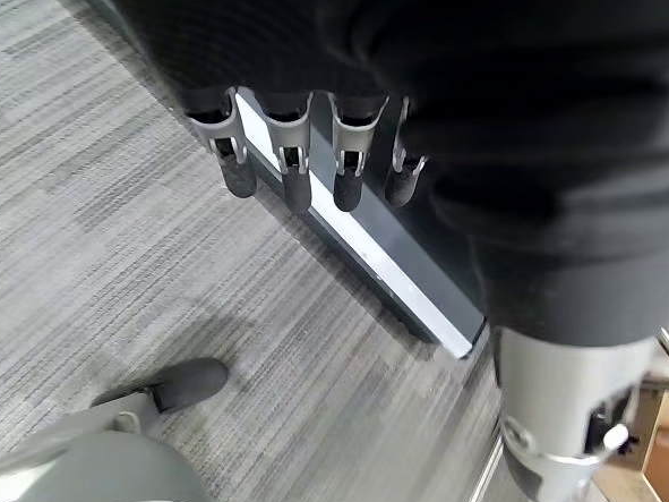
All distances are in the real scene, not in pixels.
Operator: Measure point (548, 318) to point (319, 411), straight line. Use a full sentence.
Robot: The segment joining point (548, 318) and point (319, 411) has a length of 22.6 inches.
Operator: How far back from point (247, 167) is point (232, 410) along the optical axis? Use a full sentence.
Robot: Along the optical axis, point (232, 410) is offset behind point (247, 167) by 14.7 inches.
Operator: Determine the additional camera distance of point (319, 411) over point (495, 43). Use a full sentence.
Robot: The extra depth of point (319, 411) over point (495, 43) is 20.7 inches.
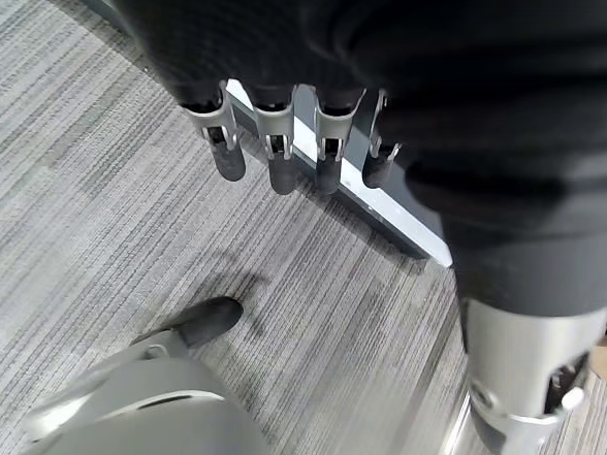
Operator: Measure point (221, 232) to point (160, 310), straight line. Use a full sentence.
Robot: The segment joining point (221, 232) and point (160, 310) has a length of 6.3 inches.
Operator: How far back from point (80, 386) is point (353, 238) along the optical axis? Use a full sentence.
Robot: Along the optical axis, point (353, 238) is offset behind point (80, 386) by 14.5 inches.
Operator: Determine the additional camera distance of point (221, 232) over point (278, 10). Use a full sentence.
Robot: The extra depth of point (221, 232) over point (278, 10) is 20.1 inches.
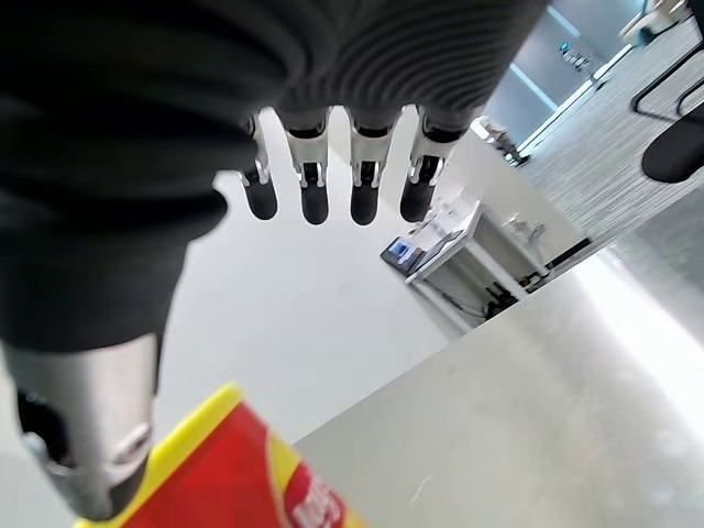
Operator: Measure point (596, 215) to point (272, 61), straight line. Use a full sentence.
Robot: The segment joining point (596, 215) and point (272, 61) has a length of 82.7 inches.
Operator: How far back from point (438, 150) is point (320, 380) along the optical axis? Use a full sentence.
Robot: Along the optical axis, point (320, 380) is offset behind point (438, 150) by 39.0 inches.
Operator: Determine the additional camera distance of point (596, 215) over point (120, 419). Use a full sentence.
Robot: The extra depth of point (596, 215) over point (120, 419) is 64.2 inches.
